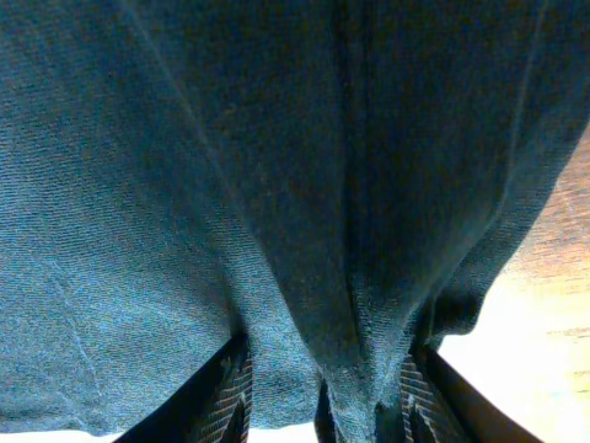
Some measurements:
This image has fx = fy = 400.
Distance from the fingertips to the garment at pixel (263,167): 5.5 cm.
